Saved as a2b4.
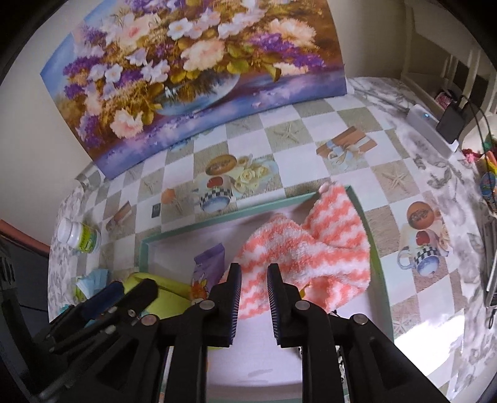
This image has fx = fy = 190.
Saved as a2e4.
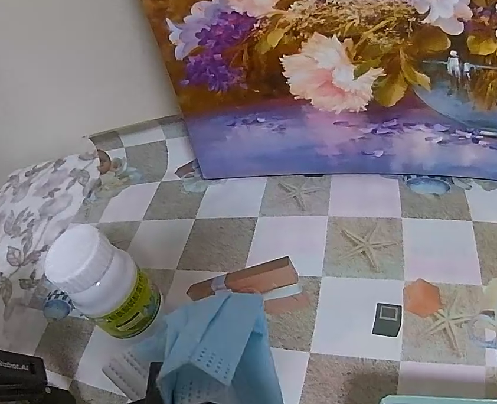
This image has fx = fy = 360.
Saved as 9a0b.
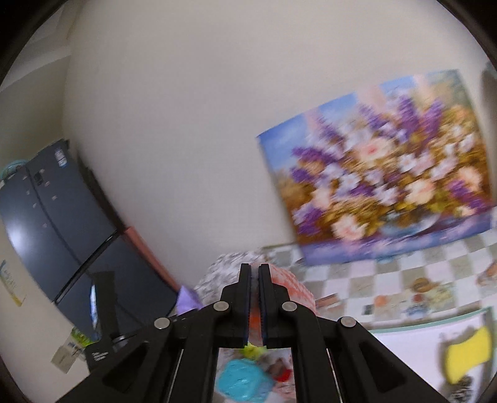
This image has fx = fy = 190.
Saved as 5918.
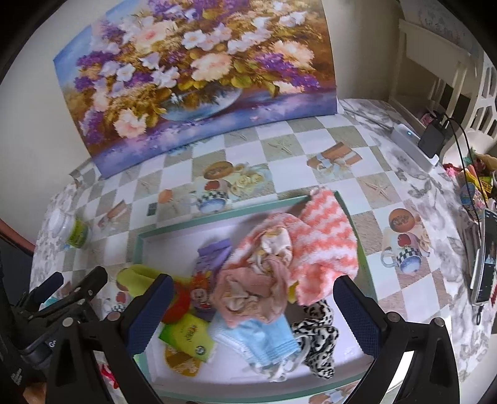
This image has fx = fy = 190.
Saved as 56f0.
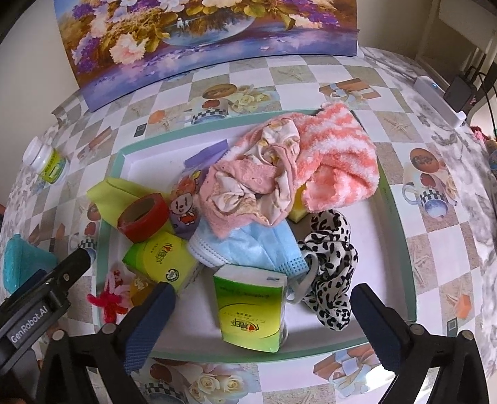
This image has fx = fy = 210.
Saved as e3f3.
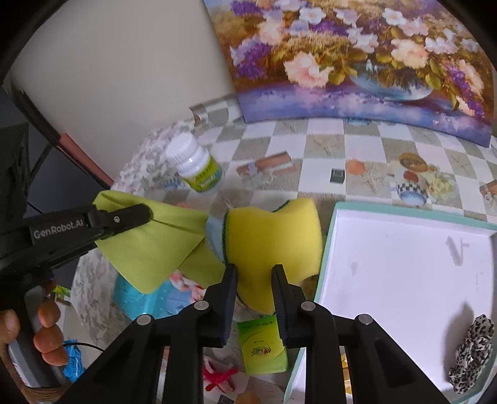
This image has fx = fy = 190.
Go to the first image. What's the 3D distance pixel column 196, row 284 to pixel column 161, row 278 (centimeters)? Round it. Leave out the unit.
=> 7
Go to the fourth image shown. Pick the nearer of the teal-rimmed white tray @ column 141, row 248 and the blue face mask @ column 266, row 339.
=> blue face mask
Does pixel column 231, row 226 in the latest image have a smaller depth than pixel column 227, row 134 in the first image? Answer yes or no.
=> Yes.
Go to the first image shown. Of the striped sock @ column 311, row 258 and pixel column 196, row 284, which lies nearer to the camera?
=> striped sock @ column 311, row 258
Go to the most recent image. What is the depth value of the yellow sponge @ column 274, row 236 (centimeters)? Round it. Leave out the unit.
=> 13
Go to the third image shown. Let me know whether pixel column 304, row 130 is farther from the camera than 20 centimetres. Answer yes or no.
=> Yes.
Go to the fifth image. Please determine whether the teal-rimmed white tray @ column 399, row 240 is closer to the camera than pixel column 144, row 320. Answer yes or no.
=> No.
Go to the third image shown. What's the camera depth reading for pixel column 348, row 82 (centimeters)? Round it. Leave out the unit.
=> 31
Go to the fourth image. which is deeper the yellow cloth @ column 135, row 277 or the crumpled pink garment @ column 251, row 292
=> yellow cloth
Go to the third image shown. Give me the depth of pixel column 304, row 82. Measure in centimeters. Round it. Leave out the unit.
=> 36
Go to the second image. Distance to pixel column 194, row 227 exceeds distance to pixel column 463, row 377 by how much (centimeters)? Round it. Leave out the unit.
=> 16
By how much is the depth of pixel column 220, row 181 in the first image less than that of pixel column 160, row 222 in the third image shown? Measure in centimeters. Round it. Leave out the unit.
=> 78
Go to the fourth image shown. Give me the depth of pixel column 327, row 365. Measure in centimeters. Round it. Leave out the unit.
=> 12
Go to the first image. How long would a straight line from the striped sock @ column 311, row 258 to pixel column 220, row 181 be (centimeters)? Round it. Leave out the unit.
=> 19
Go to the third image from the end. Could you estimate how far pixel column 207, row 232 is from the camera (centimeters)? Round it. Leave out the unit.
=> 26
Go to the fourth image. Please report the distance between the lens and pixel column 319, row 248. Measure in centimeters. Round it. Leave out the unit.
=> 15
